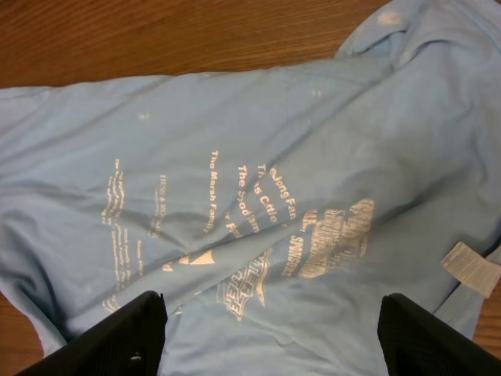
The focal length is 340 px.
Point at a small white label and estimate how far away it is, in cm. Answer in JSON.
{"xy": [477, 273], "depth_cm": 26.7}
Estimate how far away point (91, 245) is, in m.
0.41
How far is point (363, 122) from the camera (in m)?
0.29
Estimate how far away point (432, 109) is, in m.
0.28
